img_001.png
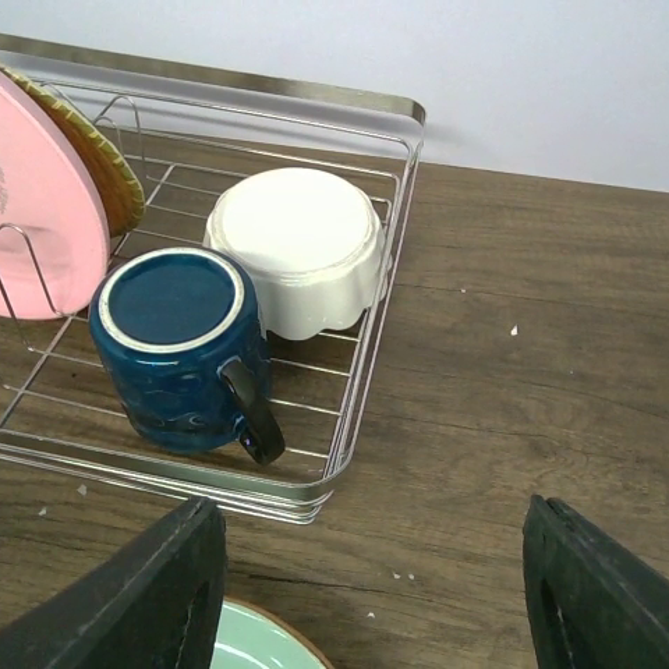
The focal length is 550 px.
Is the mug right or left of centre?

left

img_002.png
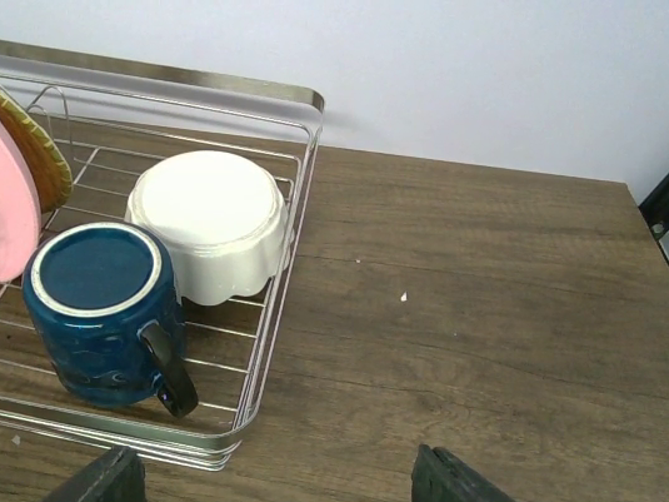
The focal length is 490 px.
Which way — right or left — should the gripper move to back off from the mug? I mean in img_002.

right

